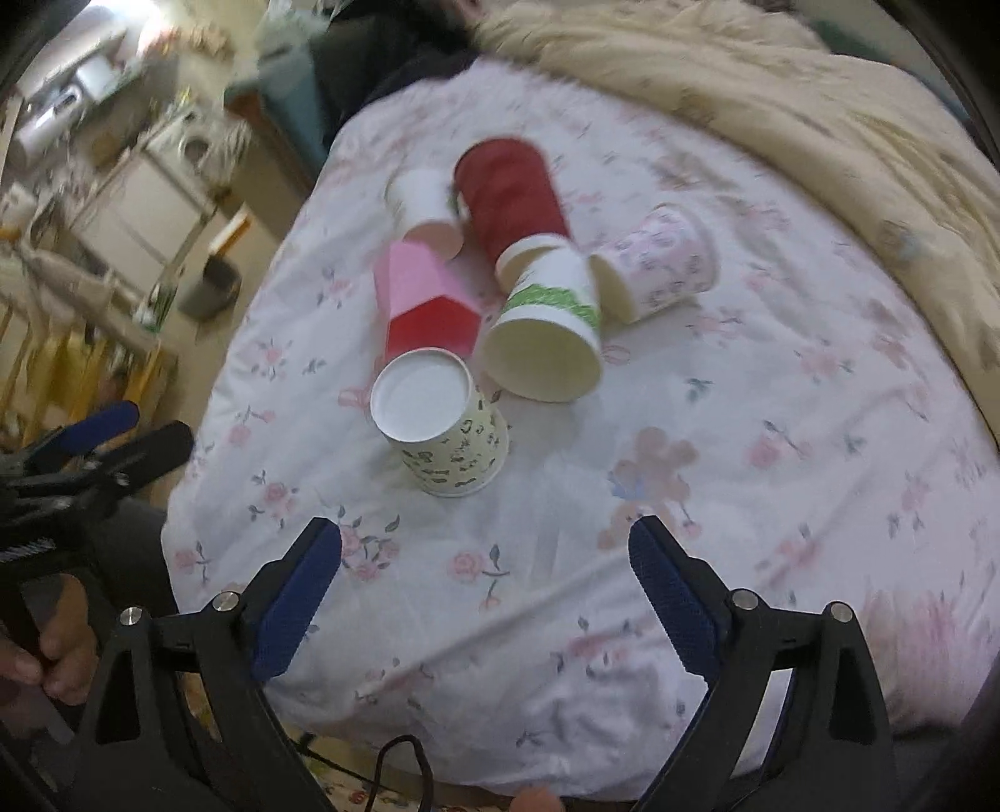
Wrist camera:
> A robot computes the horizontal offset from the pink-print cup at column 661, row 263 to the cartoon-printed cup at column 429, row 407 in image pixels, with x increasing rightward. Is that offset positive or negative?
negative
> For an observer way out past the cartoon-printed cup at column 429, row 407 and the white cup at column 422, row 201, facing the camera, which would be the background object, the cartoon-printed cup at column 429, row 407 or the white cup at column 422, row 201?
the cartoon-printed cup
> Would denying that the pink-print cup at column 661, row 263 is to the left of the cartoon-printed cup at column 429, row 407 be a mistake?
no
